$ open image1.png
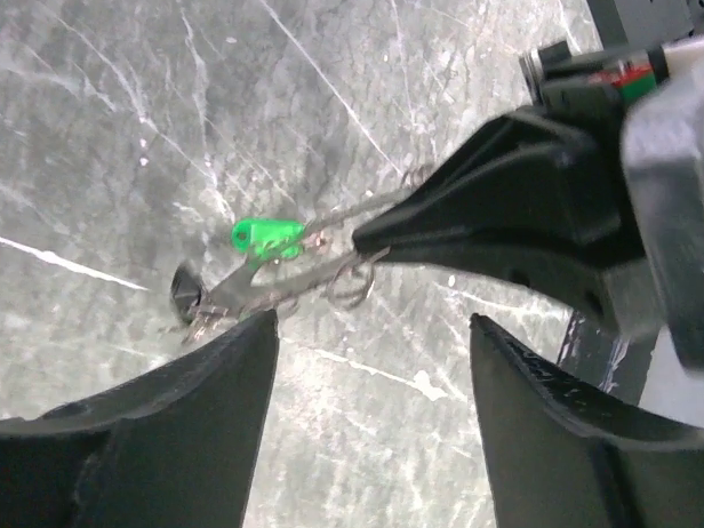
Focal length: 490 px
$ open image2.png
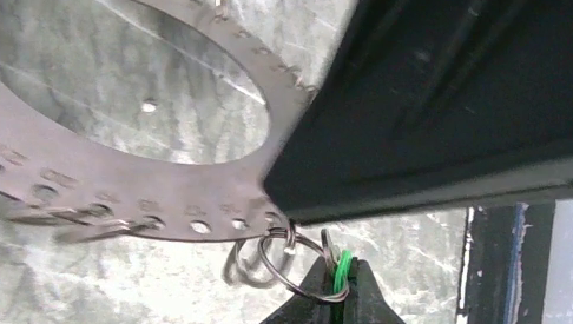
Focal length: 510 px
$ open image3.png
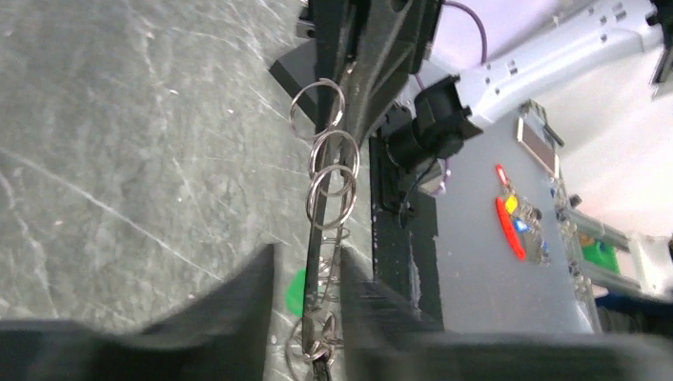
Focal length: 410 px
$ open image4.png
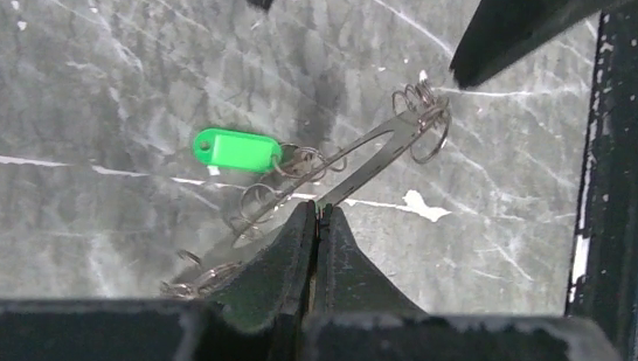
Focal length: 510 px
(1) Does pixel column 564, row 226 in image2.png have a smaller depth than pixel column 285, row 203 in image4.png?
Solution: no
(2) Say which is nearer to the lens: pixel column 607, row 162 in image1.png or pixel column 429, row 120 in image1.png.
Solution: pixel column 607, row 162 in image1.png
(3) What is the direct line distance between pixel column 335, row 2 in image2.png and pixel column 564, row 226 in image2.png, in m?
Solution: 0.299
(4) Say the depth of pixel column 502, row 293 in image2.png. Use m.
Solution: 0.375
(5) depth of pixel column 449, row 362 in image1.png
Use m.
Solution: 0.382
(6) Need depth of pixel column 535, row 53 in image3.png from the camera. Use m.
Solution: 0.464
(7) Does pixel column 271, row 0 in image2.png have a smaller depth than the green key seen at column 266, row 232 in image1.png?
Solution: yes
